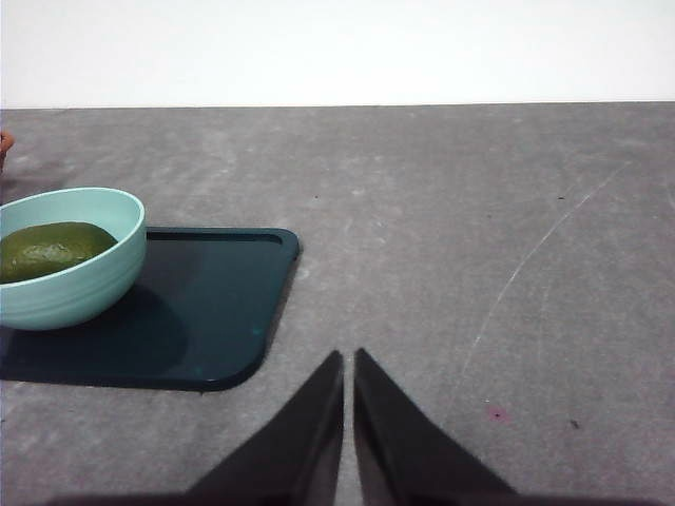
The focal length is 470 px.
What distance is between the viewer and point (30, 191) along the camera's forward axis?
0.491 meters

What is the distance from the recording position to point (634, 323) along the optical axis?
0.296m

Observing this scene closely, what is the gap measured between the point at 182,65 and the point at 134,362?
527mm

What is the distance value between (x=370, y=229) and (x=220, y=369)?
184 mm

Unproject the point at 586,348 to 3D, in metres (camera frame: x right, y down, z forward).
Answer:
(0.141, 0.057, 0.280)

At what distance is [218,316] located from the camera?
309mm

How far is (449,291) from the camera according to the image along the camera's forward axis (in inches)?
12.95

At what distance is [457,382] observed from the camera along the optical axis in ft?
0.861

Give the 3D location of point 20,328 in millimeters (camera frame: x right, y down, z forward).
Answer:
(-190, 45, 279)

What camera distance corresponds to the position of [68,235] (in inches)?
11.87

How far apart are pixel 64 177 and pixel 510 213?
460 millimetres

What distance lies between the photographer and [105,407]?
0.258m

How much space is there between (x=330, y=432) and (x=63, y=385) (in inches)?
9.55

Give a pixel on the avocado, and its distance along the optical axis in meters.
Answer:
[53,247], 0.295 meters

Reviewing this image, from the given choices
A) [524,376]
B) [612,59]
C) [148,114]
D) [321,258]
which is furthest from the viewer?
[148,114]

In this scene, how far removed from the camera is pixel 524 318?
303 millimetres

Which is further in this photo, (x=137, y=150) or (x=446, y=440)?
(x=137, y=150)

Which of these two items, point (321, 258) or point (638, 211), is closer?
point (321, 258)
